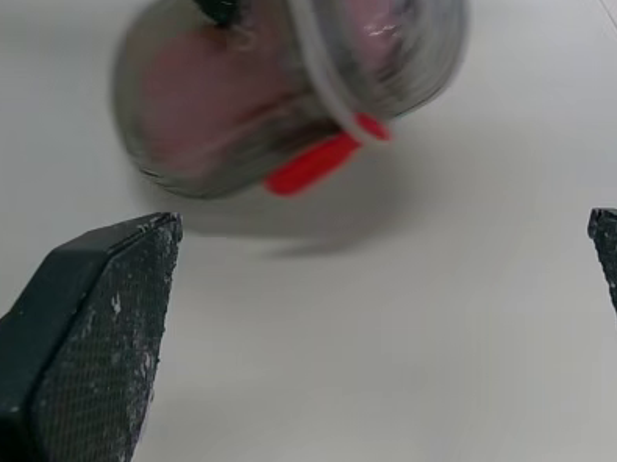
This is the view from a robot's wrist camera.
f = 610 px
In this photo, of the spot at pixel 146,275 and the spot at pixel 389,7, the one closer to the camera is the spot at pixel 146,275.
The estimated depth of the jutting red latch near 322,158 from the camera is 0.17 m.
The range from the camera to the spot at pixel 180,202 is 0.19 m.
The estimated depth of the spot at pixel 341,75 from the camera is 0.15 m.
